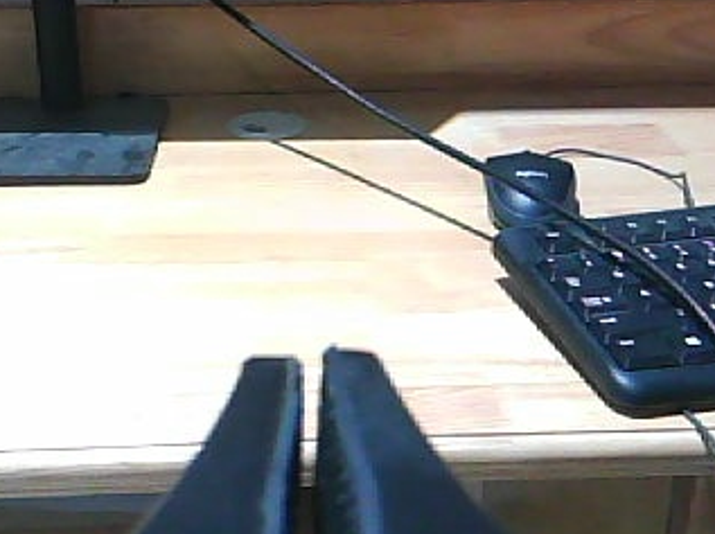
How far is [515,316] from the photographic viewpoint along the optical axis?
633 mm

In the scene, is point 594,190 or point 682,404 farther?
point 594,190

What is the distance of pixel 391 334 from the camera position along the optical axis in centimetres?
61.1

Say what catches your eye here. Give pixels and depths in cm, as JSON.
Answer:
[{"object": "black mouse", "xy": [535, 185], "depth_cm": 72.0}]

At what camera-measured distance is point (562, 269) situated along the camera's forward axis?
613 mm

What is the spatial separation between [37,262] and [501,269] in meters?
0.282

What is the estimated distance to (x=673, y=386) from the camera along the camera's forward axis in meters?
0.545

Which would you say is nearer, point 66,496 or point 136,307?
point 66,496

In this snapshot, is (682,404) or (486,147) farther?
(486,147)

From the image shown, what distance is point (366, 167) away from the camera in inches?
32.69

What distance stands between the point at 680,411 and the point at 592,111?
0.449 meters

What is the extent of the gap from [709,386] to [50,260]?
1.249 ft

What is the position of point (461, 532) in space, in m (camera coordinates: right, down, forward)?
(0.008, 0.019, 0.085)

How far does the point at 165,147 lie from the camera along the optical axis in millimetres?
851

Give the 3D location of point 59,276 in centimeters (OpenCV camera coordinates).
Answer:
(-17.6, 0.5, 66.2)

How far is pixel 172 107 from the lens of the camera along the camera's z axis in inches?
36.79

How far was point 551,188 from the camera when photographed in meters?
0.723

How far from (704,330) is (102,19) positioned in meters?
0.591
